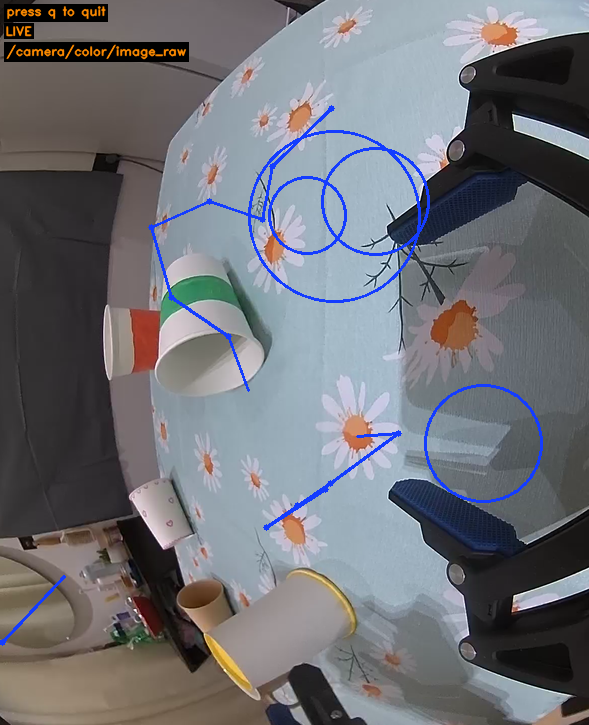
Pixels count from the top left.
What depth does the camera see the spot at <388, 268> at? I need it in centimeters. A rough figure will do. Around 14 cm
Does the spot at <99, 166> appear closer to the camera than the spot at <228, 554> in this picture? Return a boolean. False
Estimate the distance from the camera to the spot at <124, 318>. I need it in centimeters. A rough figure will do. Around 25 cm
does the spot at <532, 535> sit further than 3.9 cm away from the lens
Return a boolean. True
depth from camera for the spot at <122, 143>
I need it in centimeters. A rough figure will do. Around 66 cm
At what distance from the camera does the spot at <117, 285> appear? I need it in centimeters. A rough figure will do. Around 82 cm
